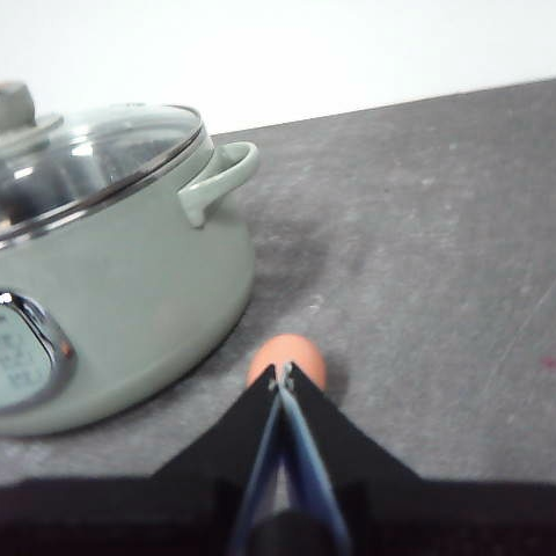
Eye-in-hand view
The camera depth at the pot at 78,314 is 27.7 cm.
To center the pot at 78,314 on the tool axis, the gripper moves 10.8 cm left and 4.7 cm down.
